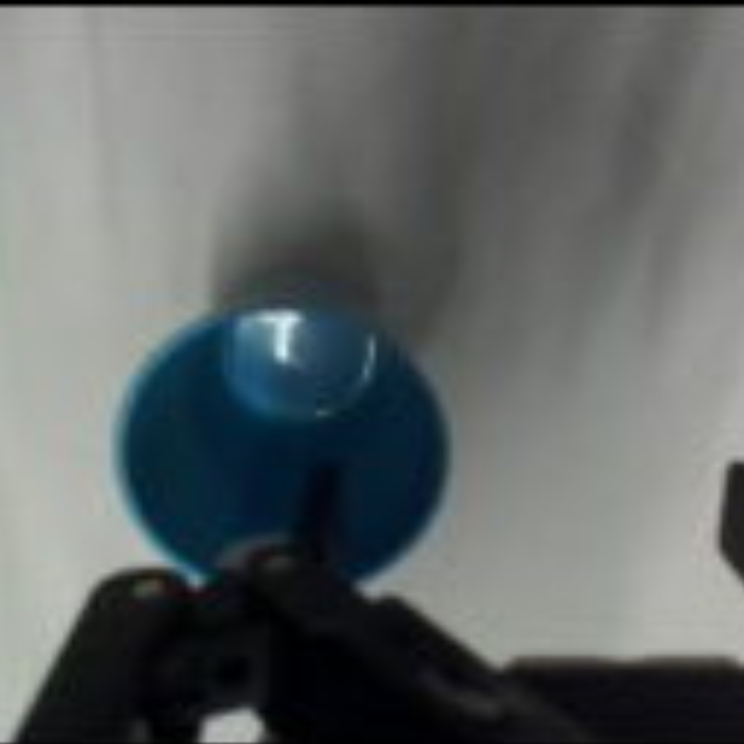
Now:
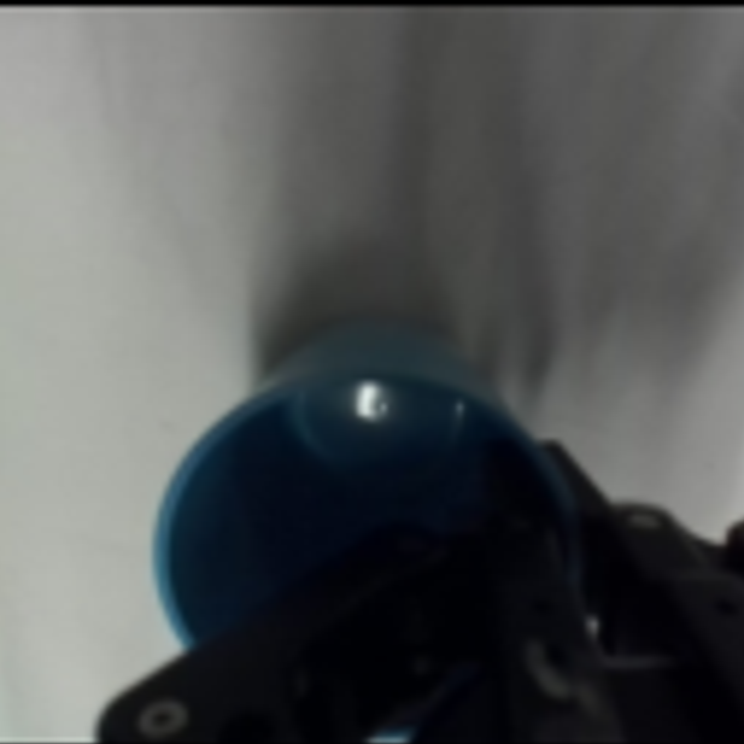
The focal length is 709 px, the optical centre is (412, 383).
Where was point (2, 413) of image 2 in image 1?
[4, 336]
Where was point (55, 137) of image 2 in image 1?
[58, 101]
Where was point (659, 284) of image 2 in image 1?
[566, 249]
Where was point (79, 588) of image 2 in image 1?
[65, 494]
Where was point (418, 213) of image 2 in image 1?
[364, 180]
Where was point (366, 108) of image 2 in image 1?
[321, 89]
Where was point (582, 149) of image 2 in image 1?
[502, 132]
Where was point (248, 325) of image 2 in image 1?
[218, 269]
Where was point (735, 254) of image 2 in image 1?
[630, 227]
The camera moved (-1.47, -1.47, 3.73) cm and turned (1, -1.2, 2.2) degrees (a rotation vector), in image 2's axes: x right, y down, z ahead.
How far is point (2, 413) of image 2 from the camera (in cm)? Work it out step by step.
In image 1: (4, 336)
Lens distortion: small
With the camera's turn undone = (4, 336) rotated by (-1, 1.2, -2.2) degrees = (23, 364)
Disparity in y = 364 - 413 = -49 px
Pixels from centre = 364 - 383 = -19 px
Depth = (focal length * move down - pixels from centre * move ahead) / disparity = (709 * (-1.47) - (-19) * 3.73) / (-49) = (-1042.23 - (-70.87)) / (-49) = -971.36 / (-49) = 19.8 cm
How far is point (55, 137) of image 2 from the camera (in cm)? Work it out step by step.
In image 1: (58, 101)
Lens distortion: small
With the camera's turn undone = (58, 101) rotated by (-1, 1.2, -2.2) degrees = (68, 131)
Disparity in x = 68 - 55 = 13 px
Pixels from centre = 68 - 412 = -344 px
Depth = (focal length * move right - pixels from centre * move ahead) / disparity = (709 * (-1.47) - (-344) * 3.73) / 13 = (-1042.23 - (-1283.12)) / 13 = 240.89 / 13 = 18.5 cm
